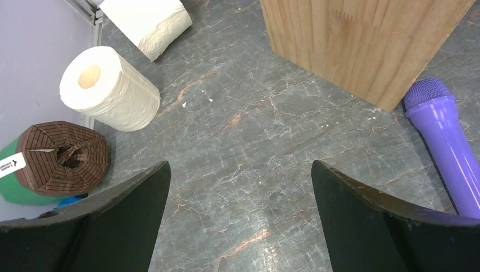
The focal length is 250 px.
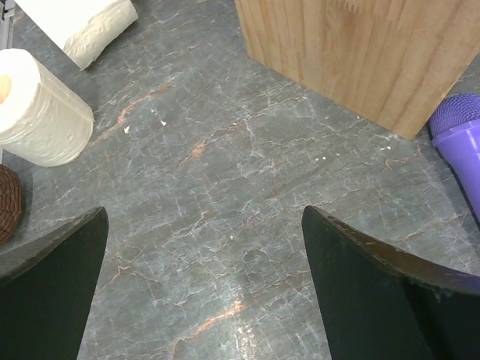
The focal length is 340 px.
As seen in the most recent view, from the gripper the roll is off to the left.
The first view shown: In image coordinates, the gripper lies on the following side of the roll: right.
